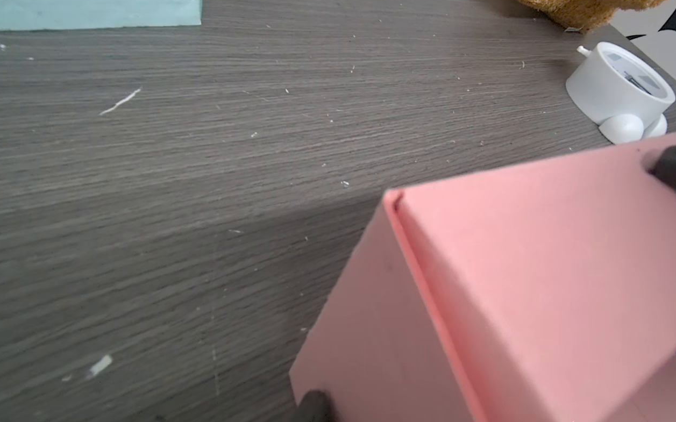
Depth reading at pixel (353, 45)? 272 millimeters
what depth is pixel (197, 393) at 126 millimeters
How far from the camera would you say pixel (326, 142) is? 207 millimeters
